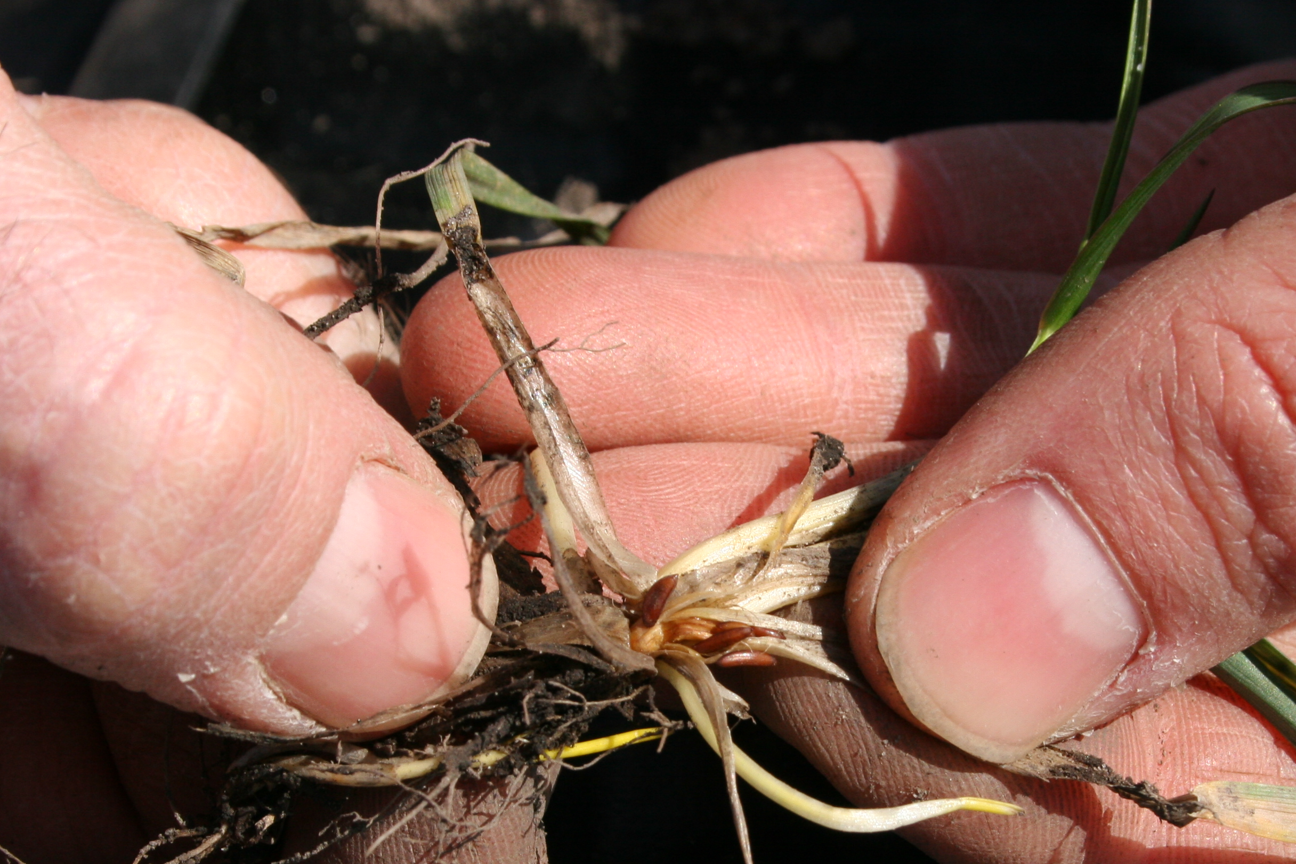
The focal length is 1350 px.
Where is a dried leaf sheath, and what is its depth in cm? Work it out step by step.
Pixel: (530, 380)
Edge pixels: (437, 164), (631, 597)
Apparent size = sqrt((631 - 437)^2 + (597 - 164)^2) = 474 px
True size: about 3.2 cm
Depth = focal length * true size / apparent size = 1350 * 3.2 / 474 = 9.1 cm
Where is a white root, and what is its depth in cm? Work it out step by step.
Pixel: (808, 800)
Edge pixels: (659, 670), (1017, 812)
Apparent size = sqrt((1017 - 659)^2 + (812 - 670)^2) = 385 px
True size: about 2.5 cm
Depth = focal length * true size / apparent size = 1350 * 2.5 / 385 = 8.8 cm
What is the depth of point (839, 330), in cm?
11.6
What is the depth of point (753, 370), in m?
0.112
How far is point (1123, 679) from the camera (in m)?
0.091
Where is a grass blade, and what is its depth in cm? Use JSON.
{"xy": [1174, 160], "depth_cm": 9.5}
